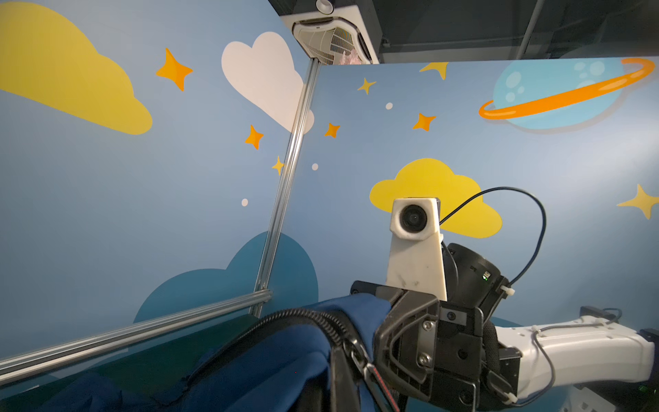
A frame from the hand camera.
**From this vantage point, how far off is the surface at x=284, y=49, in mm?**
708 millimeters.

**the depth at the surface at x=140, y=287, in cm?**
54.8 centimeters.

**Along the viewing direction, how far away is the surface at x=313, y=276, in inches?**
31.7 inches.

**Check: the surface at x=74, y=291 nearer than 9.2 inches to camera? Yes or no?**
No.

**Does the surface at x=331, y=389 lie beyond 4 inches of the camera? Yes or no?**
No.

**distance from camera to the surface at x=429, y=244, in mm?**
188 millimeters.

